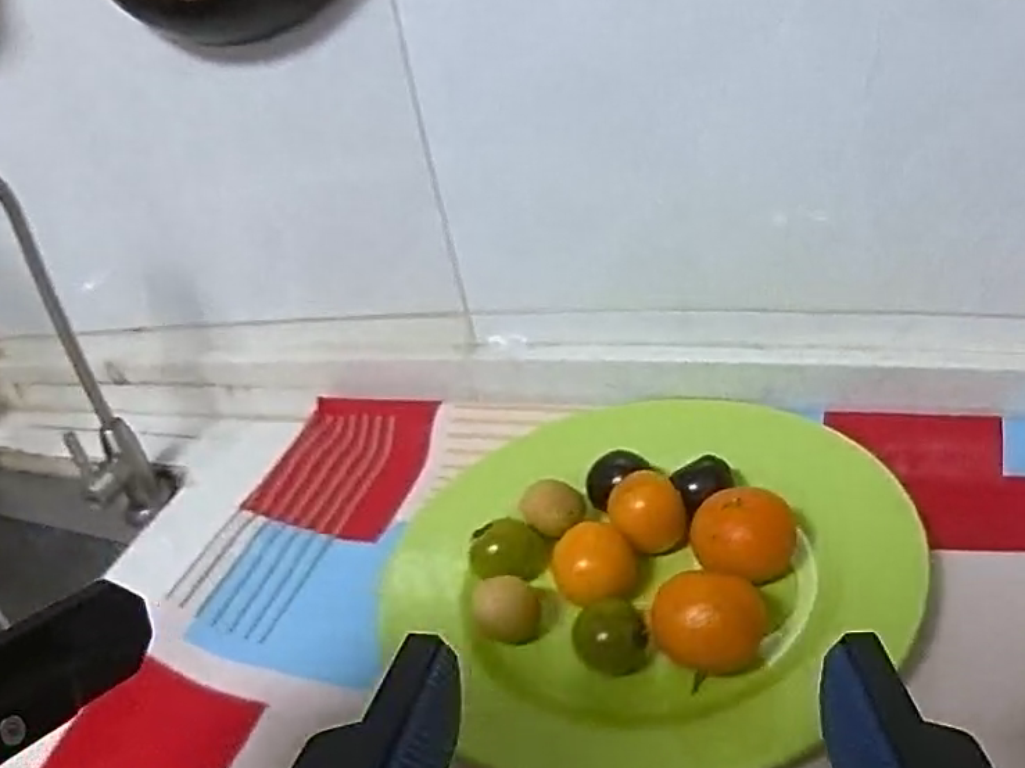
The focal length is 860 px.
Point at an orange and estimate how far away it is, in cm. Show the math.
Location: (746, 530)
Opposite edges: (695, 516), (794, 546)
Span in pixels = √((794 - 695)² + (546 - 516)²) = 103 px
Real span ≈ 4.1 cm
Distance = focal length · real span / span in pixels = 860 · 4.1 / 103 = 34.2 cm
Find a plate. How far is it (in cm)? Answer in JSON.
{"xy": [545, 724], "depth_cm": 28.5}
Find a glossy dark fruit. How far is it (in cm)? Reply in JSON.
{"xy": [615, 466], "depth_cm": 37.5}
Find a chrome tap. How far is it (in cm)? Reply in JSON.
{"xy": [129, 473], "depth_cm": 46.3}
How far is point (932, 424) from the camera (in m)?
0.390
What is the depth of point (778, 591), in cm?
33.1
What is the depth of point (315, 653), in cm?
34.3
